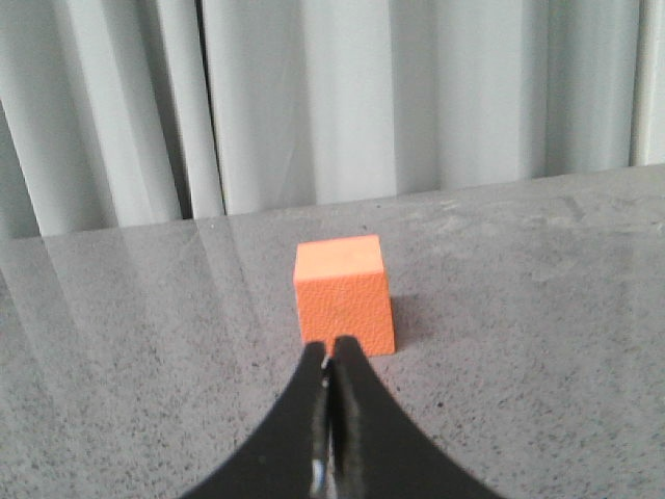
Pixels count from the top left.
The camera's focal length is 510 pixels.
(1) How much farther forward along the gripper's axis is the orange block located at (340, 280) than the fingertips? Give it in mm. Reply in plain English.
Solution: Along the tool axis, the orange block located at (340, 280) sits beyond the tool tip by 187 millimetres.
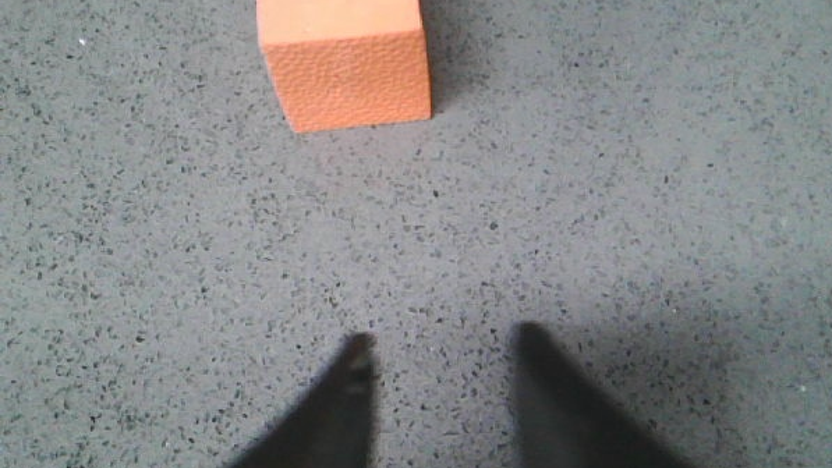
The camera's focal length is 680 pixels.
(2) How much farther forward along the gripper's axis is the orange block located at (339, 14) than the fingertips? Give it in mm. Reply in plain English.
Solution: Along the tool axis, the orange block located at (339, 14) sits beyond the tool tip by 152 millimetres.
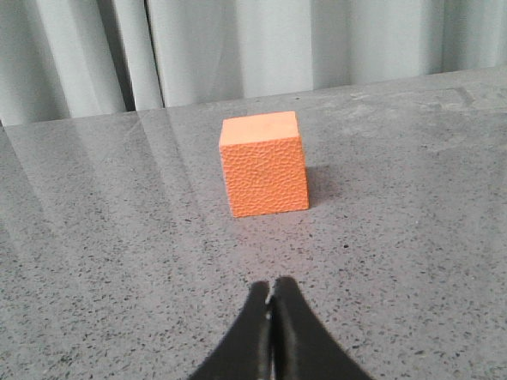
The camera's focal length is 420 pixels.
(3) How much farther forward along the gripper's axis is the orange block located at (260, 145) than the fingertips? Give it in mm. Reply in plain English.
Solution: Along the tool axis, the orange block located at (260, 145) sits beyond the tool tip by 189 millimetres.
